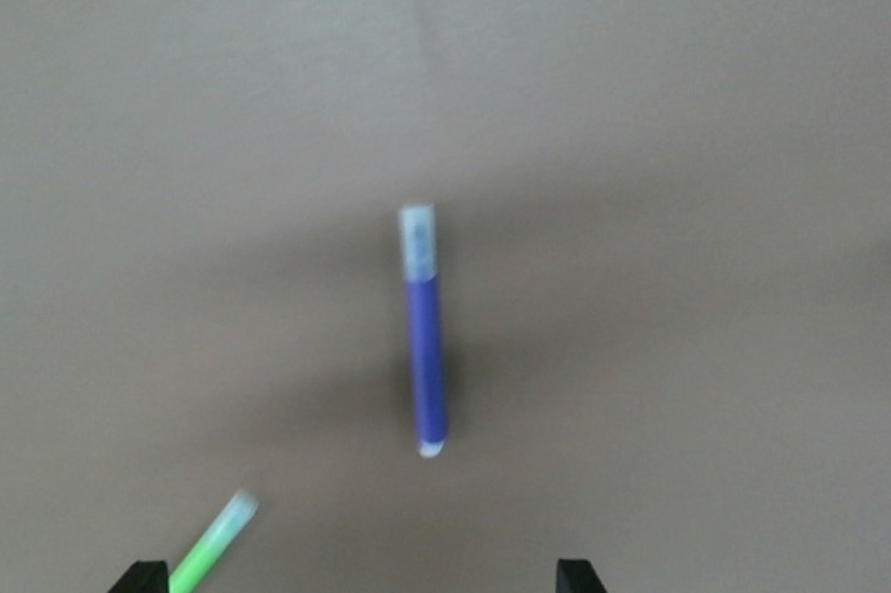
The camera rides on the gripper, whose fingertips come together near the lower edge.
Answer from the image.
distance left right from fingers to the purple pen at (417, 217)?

Right by 1.6 cm.

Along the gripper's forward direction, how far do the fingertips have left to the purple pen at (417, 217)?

16.9 cm.

